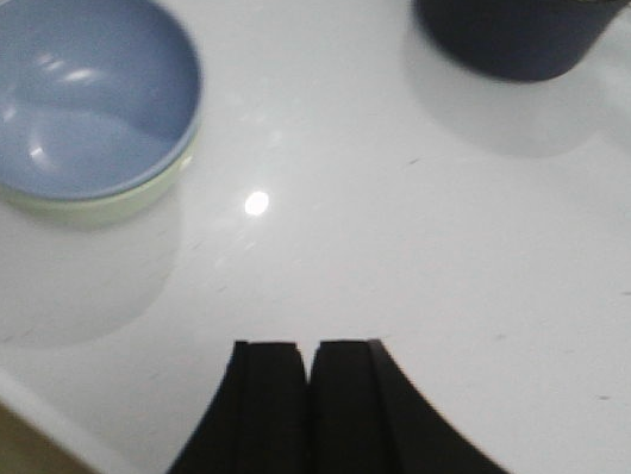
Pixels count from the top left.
Judging from the image, how far is point x=212, y=103 from point x=479, y=345 in centimetres? Format: JSON
Answer:
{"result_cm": 24.6}
Estimate, in the real 3D scene, the distance from point x=543, y=340 to point x=245, y=144. Measure in centimetres. Format: JSON
Answer:
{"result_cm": 23.4}
Which has the larger depth value, point x=479, y=345 or point x=124, y=416? Format: JSON
Answer:
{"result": "point x=479, y=345"}
What's nearer the camera in this picture, point x=212, y=103 or point x=47, y=161? Format: JSON
Answer:
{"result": "point x=47, y=161"}
Give me the range from the camera to point x=245, y=144. Measure in centimetres. Format: JSON
Answer:
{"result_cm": 41.0}
